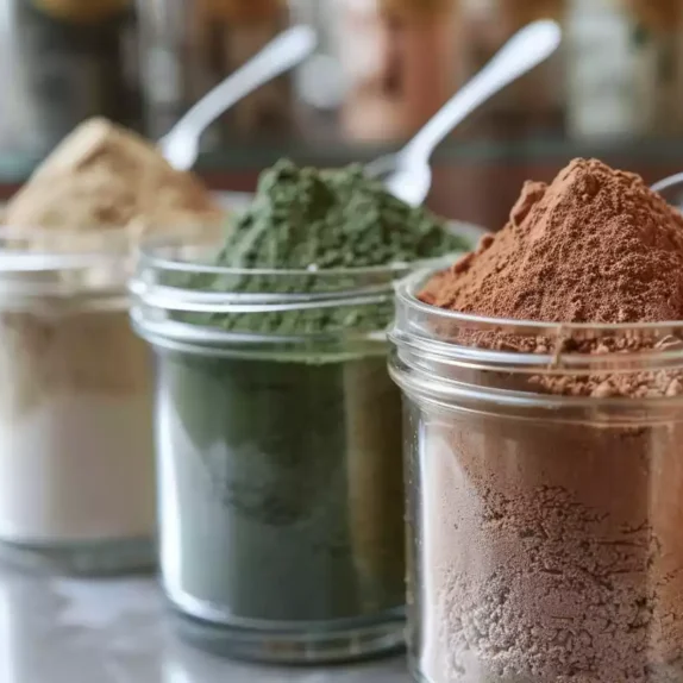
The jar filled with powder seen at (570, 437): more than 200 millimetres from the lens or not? yes
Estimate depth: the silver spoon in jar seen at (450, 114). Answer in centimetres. about 49.0 centimetres
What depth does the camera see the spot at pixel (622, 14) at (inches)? about 25.1 inches
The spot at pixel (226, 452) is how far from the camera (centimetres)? about 41.9 centimetres
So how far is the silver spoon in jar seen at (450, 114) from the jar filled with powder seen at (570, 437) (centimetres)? about 15.2 centimetres
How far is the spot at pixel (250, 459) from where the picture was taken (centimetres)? about 41.6 centimetres
